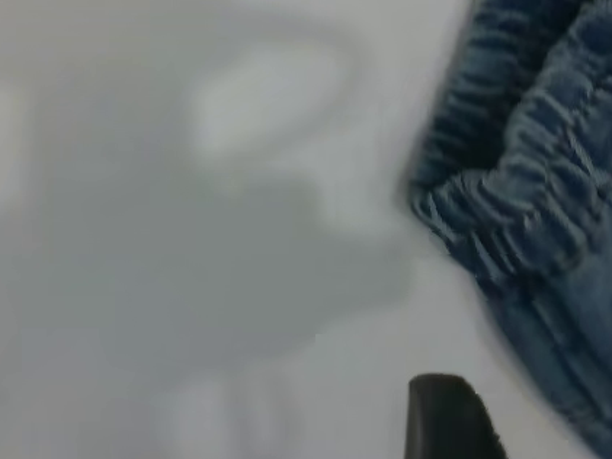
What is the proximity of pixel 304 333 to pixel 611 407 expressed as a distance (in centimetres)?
10.0

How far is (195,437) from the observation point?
28.3 centimetres

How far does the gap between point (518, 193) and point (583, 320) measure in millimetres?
50

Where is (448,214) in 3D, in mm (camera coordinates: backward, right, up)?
(-266, 42, 4)

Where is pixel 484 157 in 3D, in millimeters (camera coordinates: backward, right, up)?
(-275, 54, 22)

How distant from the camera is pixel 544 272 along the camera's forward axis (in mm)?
271

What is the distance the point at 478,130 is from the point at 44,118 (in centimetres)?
13.0

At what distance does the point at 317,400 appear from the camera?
290 mm

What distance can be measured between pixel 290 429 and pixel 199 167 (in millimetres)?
91

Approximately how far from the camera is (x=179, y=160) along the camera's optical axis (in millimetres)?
267

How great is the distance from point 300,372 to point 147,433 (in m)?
0.052

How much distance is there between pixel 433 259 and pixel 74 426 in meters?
0.125

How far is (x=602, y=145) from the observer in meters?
0.272

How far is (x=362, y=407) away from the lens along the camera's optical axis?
29.4 centimetres

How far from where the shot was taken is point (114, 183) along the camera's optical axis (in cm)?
26.3

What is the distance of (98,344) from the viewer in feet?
0.888

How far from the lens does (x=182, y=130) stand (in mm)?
265

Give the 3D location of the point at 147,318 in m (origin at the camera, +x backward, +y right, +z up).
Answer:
(-0.273, -0.049, -0.028)
